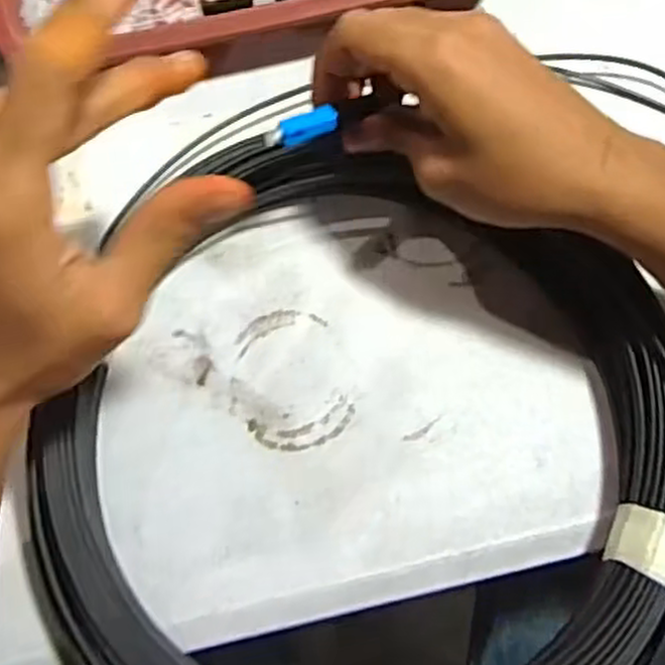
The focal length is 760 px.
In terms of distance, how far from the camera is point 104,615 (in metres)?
0.302

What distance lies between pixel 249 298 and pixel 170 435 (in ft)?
0.241

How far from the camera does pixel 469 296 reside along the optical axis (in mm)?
368

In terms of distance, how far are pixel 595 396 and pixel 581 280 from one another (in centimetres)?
5.4

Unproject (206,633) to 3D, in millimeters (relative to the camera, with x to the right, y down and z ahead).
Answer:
(-53, 124, 329)

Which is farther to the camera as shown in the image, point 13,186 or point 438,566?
point 438,566

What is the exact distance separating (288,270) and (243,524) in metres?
0.119

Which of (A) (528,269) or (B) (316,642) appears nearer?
(A) (528,269)

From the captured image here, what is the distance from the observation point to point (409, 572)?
0.340m

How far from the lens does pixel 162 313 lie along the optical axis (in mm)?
366

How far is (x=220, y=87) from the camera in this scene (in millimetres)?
401

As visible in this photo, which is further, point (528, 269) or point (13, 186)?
point (528, 269)

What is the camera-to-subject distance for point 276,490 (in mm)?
348

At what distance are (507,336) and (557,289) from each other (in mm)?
32

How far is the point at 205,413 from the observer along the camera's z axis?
0.356 meters

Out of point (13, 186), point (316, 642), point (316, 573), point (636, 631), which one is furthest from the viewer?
point (316, 642)

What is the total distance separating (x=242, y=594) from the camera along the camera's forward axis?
1.100 ft

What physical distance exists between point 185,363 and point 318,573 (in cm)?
11.1

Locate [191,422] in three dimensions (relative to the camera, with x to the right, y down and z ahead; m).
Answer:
(-0.065, 0.041, 0.355)

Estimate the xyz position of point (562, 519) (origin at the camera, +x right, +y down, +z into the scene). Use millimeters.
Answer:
(100, 80, 342)

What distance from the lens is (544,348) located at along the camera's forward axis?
36.1 centimetres

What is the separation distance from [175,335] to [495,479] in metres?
0.161

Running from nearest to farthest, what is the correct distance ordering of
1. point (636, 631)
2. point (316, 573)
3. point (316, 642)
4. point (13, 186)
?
point (13, 186) < point (636, 631) < point (316, 573) < point (316, 642)
